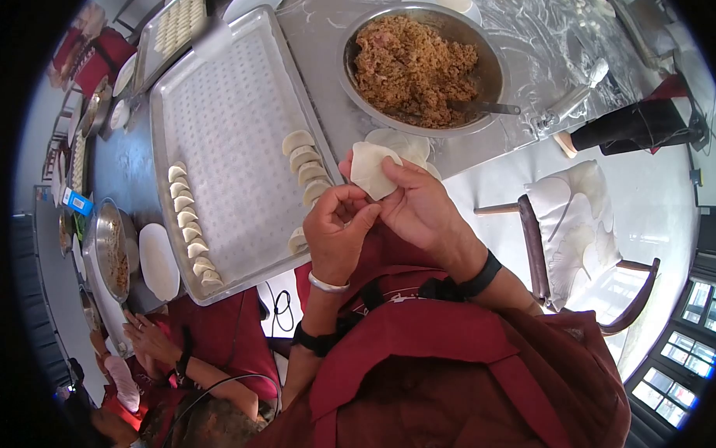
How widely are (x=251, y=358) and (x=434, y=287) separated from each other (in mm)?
518

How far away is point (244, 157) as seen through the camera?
41.7 centimetres

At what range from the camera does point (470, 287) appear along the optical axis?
271mm

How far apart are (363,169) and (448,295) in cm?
18.8

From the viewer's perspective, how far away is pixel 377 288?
370 millimetres

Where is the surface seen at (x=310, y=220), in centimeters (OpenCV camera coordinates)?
(-5.3, -0.4, 26.8)

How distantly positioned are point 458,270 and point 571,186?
55.0cm

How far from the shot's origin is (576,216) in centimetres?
46.4

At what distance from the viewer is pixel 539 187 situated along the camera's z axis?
0.514 m

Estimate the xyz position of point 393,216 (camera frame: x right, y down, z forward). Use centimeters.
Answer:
(4.2, -0.9, 28.3)

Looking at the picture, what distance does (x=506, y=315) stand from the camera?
23.2 cm

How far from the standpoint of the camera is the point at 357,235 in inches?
10.74

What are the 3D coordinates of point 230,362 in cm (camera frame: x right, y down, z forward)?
(-34.1, 35.9, 49.0)

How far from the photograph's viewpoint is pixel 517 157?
93.2 centimetres

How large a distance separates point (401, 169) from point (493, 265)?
0.534 feet

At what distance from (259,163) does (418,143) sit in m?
0.289

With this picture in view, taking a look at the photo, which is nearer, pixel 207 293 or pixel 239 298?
pixel 207 293

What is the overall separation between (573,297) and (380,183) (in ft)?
2.166

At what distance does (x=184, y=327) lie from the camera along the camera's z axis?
531 mm
